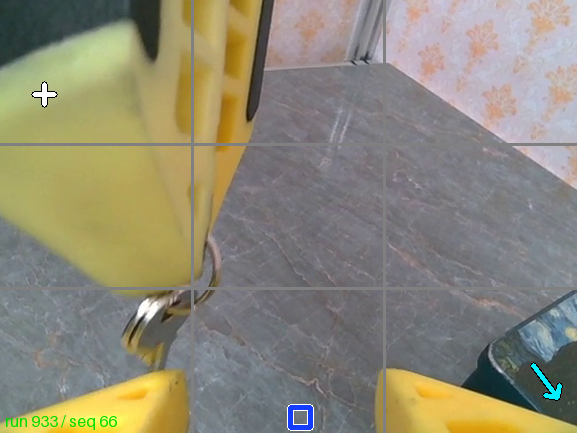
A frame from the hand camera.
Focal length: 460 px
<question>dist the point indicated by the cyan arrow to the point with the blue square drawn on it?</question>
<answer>14.8 cm</answer>
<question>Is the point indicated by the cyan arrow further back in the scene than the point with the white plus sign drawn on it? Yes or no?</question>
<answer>yes</answer>
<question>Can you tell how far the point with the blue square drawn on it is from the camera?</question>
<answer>28.7 cm</answer>
